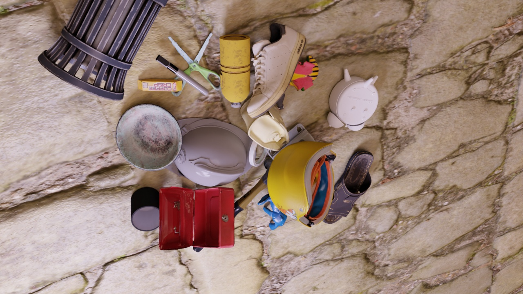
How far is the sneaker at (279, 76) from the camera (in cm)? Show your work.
Edges: (287, 26), (250, 117)
Actual span across the line of sight ≈ 22.3 cm
Span in the image = √((287 − 250)² + (117 − 26)²) = 98 px
Focal length ≈ 370 px
Depth = focal length × actual span / span in the image = 370 × 22.3 / 98 = 84.2 cm
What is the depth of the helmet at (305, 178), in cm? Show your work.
Edges: (309, 141), (309, 226)
Actual span across the line of sight ≈ 21.7 cm
Span in the image = 226 − 141 = 85 px
Depth = focal length × actual span / span in the image = 370 × 21.7 / 85 = 94.5 cm
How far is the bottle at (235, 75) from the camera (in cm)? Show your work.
Edges: (234, 34), (234, 107)
Actual span across the line of sight ≈ 17.2 cm
Span in the image = 107 − 34 = 73 px
Depth = focal length × actual span / span in the image = 370 × 17.2 / 73 = 87.2 cm
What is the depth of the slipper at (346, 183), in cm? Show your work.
Edges: (370, 152), (329, 223)
Actual span across the line of sight ≈ 25.4 cm
Span in the image = √((370 − 329)² + (223 − 152)²) = 82 px
Depth = focal length × actual span / span in the image = 370 × 25.4 / 82 = 114.6 cm
